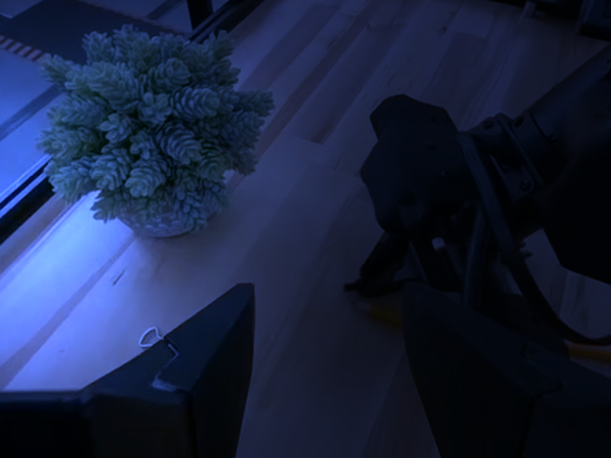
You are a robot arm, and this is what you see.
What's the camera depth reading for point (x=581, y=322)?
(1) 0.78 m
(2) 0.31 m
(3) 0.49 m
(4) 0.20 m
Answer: (2) 0.31 m
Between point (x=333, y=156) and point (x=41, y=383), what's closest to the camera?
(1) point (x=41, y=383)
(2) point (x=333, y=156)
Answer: (1) point (x=41, y=383)
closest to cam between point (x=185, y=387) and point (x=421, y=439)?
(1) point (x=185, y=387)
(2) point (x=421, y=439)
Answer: (1) point (x=185, y=387)
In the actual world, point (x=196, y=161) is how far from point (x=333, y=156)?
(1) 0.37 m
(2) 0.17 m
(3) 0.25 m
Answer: (2) 0.17 m
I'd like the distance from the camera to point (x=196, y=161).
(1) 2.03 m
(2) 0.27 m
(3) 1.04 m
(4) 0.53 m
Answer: (2) 0.27 m
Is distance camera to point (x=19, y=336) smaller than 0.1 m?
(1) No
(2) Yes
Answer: (1) No
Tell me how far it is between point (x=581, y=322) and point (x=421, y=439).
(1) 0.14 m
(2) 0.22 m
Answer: (1) 0.14 m
